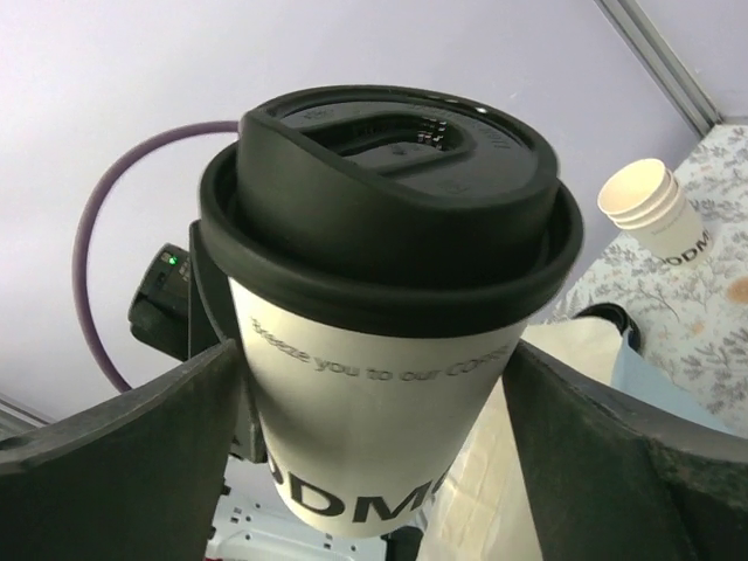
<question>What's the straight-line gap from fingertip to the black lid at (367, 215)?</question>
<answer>0.072 meters.</answer>
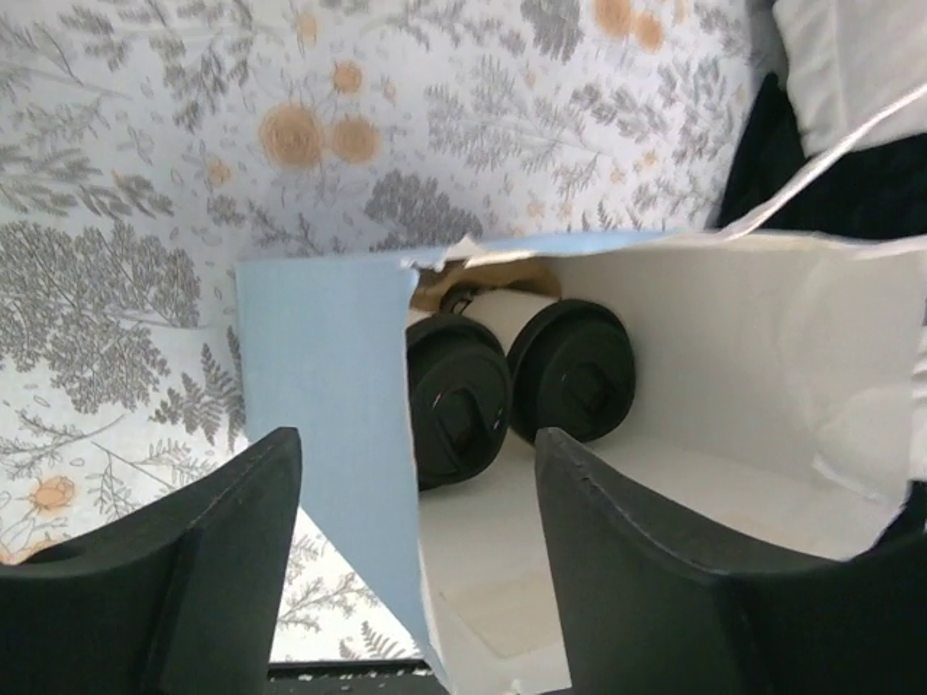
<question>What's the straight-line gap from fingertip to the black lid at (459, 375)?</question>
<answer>0.140 meters.</answer>
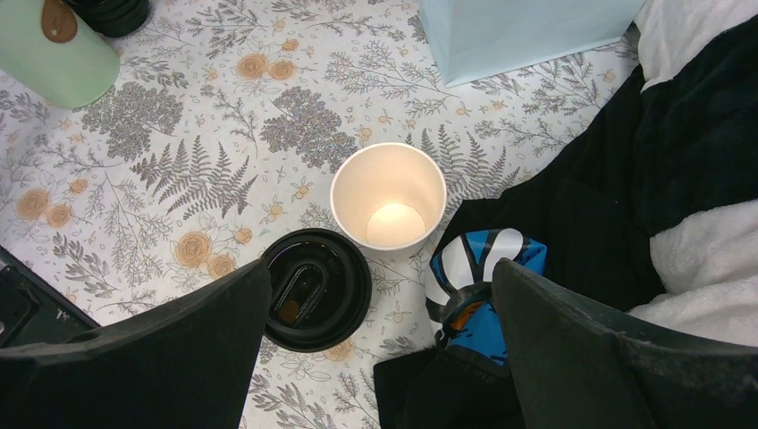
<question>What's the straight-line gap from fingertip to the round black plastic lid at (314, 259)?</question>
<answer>0.132 meters.</answer>
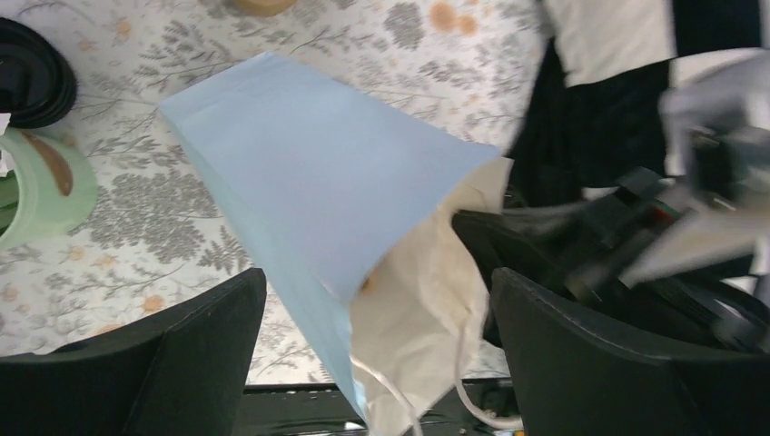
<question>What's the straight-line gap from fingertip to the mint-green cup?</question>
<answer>0.328 meters.</answer>
